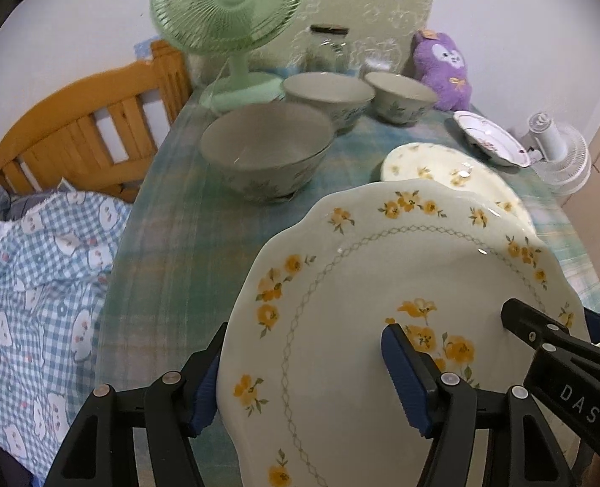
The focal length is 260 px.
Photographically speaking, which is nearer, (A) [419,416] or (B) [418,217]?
(A) [419,416]

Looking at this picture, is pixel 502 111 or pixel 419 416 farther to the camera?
pixel 502 111

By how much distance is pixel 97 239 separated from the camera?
0.530 meters

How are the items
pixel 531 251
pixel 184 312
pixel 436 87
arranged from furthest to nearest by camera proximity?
1. pixel 436 87
2. pixel 184 312
3. pixel 531 251

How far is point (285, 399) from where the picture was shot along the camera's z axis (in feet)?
0.308

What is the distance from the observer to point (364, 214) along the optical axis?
138mm

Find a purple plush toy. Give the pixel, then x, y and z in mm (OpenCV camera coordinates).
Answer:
[443, 69], at (302, -383, 403)

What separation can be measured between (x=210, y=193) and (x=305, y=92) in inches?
8.17

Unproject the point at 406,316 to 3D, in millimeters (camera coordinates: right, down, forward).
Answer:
(56, 38, 124)

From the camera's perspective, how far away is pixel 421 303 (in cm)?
12.8

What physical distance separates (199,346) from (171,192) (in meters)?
0.183

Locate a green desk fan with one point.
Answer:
[228, 10]

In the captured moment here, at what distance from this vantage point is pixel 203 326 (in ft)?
0.615

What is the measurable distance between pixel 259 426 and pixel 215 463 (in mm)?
107

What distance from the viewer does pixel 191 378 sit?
0.238 ft

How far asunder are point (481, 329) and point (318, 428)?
0.105 metres

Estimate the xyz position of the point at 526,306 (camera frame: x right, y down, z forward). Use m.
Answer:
(0.122, 0.032, 0.097)

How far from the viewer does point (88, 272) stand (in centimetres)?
43.1

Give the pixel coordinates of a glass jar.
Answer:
[327,48]

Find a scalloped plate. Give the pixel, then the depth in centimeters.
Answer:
(393,267), 13.7 centimeters

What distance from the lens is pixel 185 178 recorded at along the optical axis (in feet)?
0.944
